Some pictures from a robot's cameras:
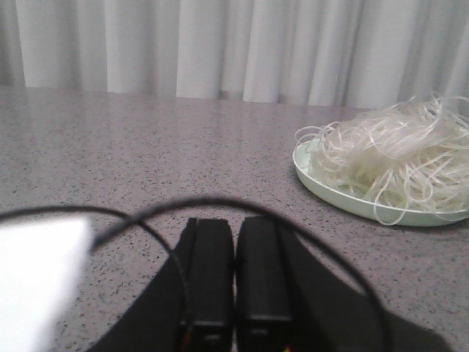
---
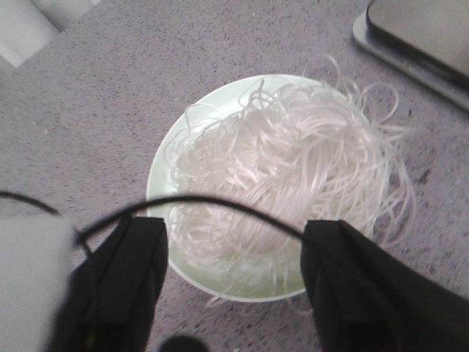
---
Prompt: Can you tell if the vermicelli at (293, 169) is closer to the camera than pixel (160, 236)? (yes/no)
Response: No

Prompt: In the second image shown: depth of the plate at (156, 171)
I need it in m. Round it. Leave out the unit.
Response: 0.31

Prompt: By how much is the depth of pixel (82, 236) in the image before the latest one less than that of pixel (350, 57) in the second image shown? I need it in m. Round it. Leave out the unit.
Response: 0.06

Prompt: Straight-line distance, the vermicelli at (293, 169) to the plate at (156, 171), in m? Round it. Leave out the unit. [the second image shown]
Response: 0.13

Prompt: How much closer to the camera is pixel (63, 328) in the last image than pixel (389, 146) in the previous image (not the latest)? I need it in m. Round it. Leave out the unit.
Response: 0.26

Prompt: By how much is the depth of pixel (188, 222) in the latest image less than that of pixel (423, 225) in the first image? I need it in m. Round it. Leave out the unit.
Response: 0.06

